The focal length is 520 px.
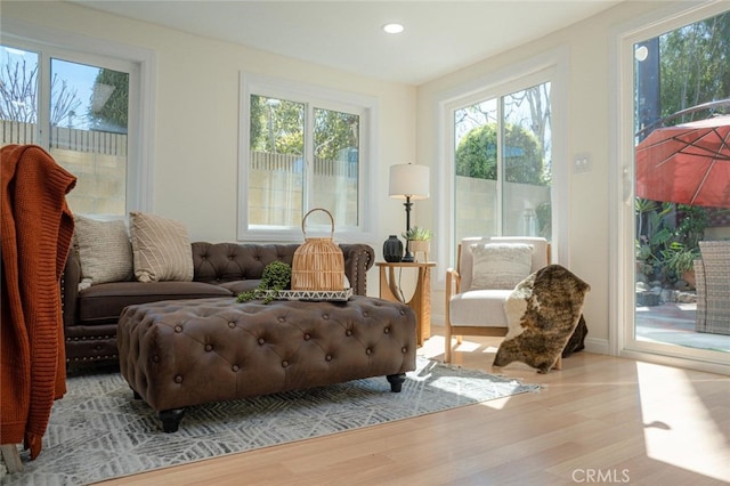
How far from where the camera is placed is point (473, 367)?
3.07 meters

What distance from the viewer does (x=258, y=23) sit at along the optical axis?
395 cm

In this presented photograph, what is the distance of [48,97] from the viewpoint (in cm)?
364

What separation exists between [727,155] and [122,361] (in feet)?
11.4

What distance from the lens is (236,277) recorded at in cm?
386

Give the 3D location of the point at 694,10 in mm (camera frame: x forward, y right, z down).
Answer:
(3189, 2032, -1433)

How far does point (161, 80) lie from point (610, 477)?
3924 mm

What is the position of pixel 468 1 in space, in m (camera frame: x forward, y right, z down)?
(3.57, 0.71, -1.67)

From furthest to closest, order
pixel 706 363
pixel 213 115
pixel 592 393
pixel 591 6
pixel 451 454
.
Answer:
pixel 213 115, pixel 591 6, pixel 706 363, pixel 592 393, pixel 451 454

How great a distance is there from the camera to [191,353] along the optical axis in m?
1.90

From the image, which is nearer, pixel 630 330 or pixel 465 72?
pixel 630 330

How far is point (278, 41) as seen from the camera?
4297mm

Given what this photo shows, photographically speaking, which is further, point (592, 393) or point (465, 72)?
point (465, 72)

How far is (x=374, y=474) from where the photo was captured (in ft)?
5.06

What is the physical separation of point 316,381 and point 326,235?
8.88 feet

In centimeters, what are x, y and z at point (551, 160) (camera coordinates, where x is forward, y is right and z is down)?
(410, 148, -66)

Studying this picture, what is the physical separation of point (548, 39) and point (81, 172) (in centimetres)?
370

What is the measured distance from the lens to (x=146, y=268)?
3.29 meters

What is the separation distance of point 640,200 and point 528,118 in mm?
1251

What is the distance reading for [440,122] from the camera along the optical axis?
203 inches

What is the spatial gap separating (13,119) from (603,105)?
4.08 metres

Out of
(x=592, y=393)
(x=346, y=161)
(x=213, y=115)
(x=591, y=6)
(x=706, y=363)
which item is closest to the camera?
(x=592, y=393)
